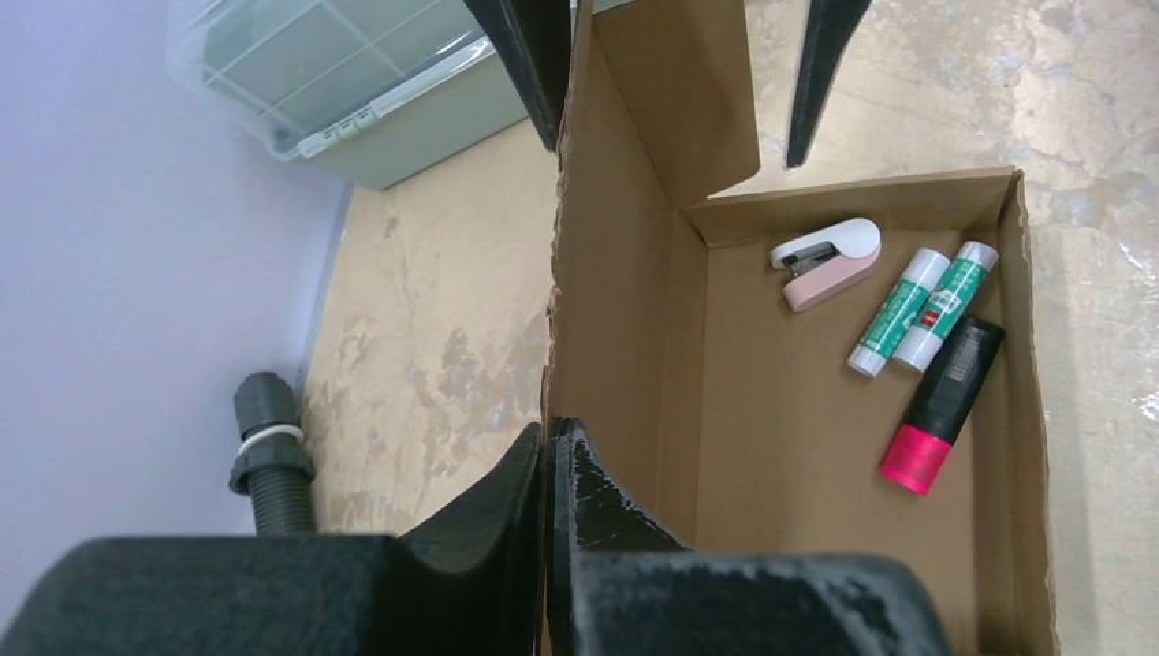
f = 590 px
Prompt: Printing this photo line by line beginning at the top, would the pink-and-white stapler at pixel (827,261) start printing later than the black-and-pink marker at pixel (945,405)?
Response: no

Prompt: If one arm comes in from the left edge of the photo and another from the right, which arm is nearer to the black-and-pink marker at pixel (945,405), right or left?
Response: right

